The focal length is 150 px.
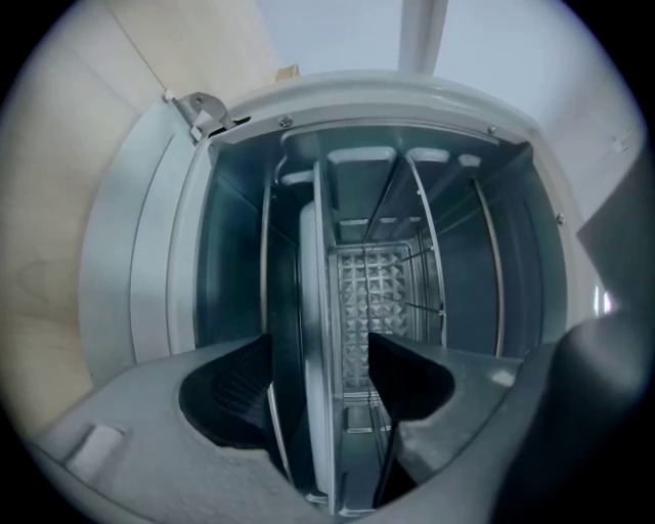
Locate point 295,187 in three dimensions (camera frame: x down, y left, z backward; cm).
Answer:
(-5.6, 2.2, -11.3)

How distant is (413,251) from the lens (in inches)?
10.47

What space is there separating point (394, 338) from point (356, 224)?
0.500ft

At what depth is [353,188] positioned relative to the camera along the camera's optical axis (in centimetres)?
11.9

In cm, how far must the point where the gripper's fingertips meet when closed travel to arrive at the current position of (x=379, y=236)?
18.4

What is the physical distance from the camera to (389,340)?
0.069 metres

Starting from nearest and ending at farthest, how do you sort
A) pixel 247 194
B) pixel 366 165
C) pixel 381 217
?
pixel 366 165
pixel 247 194
pixel 381 217

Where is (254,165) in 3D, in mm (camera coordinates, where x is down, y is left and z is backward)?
(-61, 45, -86)

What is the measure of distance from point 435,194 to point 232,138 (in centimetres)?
16.4

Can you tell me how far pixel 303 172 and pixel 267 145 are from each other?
3.1 cm

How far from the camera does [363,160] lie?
3.40 inches

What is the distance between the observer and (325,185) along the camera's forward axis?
0.112 metres

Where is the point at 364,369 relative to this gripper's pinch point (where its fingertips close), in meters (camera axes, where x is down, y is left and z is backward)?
(0.150, -0.069, -0.137)

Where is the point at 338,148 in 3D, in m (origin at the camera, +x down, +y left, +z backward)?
(-0.066, -0.009, -0.080)

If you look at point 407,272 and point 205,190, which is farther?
point 407,272

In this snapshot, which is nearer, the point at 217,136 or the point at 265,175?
the point at 217,136

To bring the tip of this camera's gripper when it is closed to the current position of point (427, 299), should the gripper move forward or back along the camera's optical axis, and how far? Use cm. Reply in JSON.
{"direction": "forward", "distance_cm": 11.9}

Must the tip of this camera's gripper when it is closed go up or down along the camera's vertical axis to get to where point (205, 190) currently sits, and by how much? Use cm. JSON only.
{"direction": "up", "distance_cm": 9.0}

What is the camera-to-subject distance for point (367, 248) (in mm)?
280

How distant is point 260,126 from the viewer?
6.2 cm

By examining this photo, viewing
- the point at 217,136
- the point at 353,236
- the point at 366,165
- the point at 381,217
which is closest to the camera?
the point at 217,136

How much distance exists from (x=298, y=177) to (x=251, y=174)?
0.109 feet

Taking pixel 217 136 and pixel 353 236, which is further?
pixel 353 236

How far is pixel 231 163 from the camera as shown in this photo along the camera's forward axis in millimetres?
80

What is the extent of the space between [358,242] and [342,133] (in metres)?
0.205

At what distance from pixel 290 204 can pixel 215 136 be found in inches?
3.23

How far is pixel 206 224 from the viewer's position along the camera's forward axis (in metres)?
0.074
